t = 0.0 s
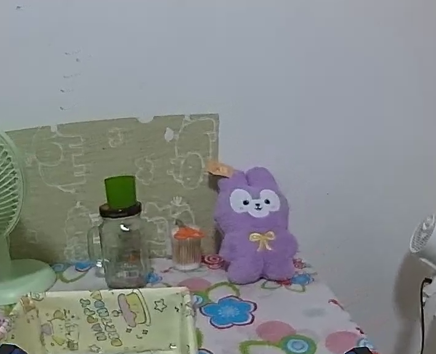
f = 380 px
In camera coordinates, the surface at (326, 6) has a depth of 72.4 cm.
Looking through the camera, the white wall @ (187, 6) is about 69.0 cm away.
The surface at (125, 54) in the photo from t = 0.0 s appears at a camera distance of 69.1 cm.
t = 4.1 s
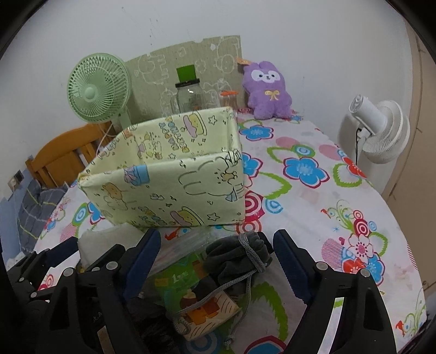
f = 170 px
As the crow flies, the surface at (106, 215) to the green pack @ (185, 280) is 13.6 cm.
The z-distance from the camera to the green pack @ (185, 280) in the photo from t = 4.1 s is 12.9 cm.
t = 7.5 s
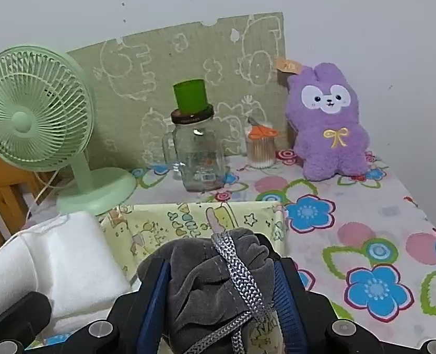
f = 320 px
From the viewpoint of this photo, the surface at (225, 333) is 10.3 cm away.
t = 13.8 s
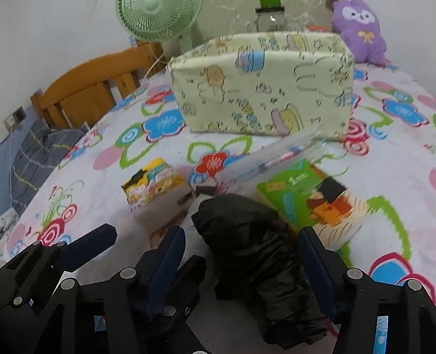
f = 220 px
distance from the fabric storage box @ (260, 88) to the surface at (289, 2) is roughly 50.9 cm
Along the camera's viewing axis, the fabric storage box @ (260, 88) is 19.8 cm out.
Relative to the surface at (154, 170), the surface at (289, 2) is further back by 25.3 cm.
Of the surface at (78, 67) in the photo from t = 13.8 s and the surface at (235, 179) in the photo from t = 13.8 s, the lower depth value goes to the surface at (235, 179) in the photo from t = 13.8 s.
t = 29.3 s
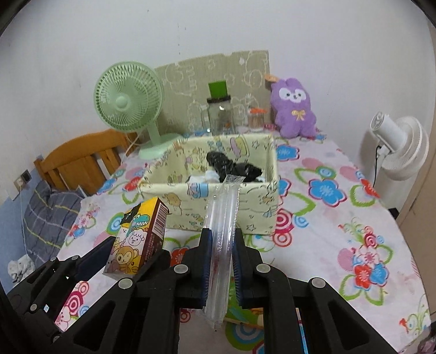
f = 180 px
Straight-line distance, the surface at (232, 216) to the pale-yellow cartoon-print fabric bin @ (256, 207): 10.0 cm.
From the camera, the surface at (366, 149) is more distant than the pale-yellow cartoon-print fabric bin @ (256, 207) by 42.4 cm.
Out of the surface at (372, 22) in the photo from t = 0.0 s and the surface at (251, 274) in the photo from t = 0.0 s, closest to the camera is the surface at (251, 274) in the photo from t = 0.0 s.
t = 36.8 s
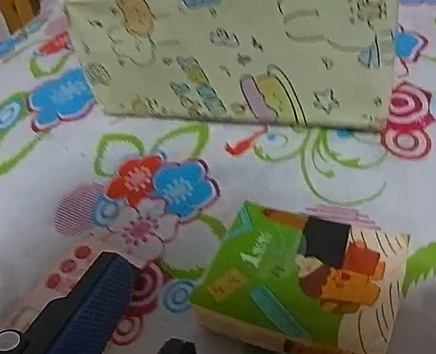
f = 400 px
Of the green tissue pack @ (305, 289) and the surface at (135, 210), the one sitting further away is the surface at (135, 210).
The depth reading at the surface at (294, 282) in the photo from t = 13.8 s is 9.9 cm.
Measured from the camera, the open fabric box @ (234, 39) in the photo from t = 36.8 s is 19.6 cm away.
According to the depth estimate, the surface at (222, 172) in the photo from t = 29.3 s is 30.9 cm from the camera.
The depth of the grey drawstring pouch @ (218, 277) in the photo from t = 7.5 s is 11.4 cm.
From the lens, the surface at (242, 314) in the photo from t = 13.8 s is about 11.8 cm away.
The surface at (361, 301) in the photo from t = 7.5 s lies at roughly 30.4 cm from the camera.
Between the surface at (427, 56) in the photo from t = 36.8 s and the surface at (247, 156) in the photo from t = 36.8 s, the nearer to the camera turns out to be the surface at (247, 156) in the photo from t = 36.8 s.
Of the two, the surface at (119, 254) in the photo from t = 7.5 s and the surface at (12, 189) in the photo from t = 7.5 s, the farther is the surface at (12, 189) in the photo from t = 7.5 s.
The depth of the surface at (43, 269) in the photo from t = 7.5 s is 14.4 cm.
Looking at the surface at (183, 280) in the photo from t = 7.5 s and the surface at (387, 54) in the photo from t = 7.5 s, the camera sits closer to the surface at (183, 280) in the photo from t = 7.5 s.
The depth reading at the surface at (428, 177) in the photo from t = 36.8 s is 18.4 cm.
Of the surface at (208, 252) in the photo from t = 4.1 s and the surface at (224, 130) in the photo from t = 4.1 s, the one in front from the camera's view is the surface at (208, 252) in the photo from t = 4.1 s.
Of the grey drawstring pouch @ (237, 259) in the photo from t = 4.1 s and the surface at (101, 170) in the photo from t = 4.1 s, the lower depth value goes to the grey drawstring pouch @ (237, 259) in the photo from t = 4.1 s.
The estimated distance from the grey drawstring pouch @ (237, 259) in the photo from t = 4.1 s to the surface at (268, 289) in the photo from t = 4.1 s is 4.8 cm.
